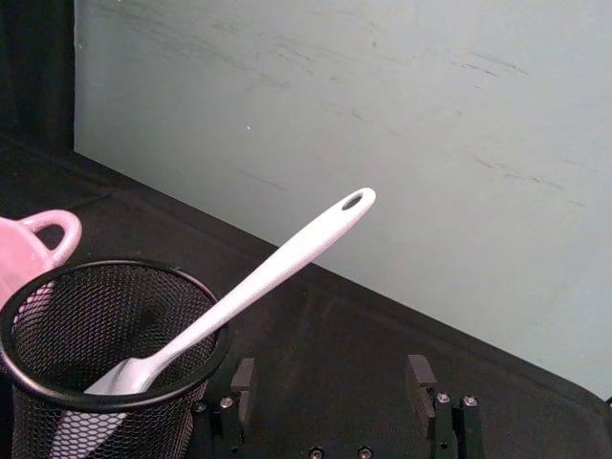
> The point at (520, 129) is less than 14 inches from camera, true? Reply YES or NO.
NO
> The point at (116, 281) is less than 4 inches from camera, true? Reply YES or NO.
NO
> The point at (30, 66) is less than 73 inches from camera, true? Reply YES or NO.
YES
> The point at (194, 141) is less than 53 inches from camera, true? Reply YES or NO.
YES
> The point at (505, 336) is less than 20 inches from camera, true? Reply YES or NO.
NO
> The point at (103, 135) is less than 20 inches from camera, true? Reply YES or NO.
NO
